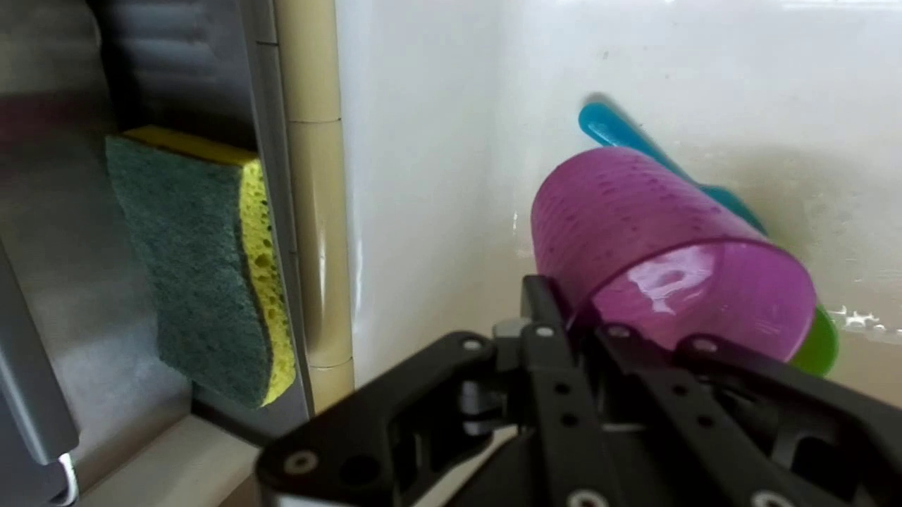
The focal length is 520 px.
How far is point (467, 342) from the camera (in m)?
0.12
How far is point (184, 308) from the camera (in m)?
0.24
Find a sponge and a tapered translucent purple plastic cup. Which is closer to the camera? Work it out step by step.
Sponge: at (186, 180), depth ≈ 20.5 cm
Tapered translucent purple plastic cup: at (668, 238), depth ≈ 13.3 cm
Depths: 13.3 < 20.5
Closer: tapered translucent purple plastic cup
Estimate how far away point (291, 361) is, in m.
0.24
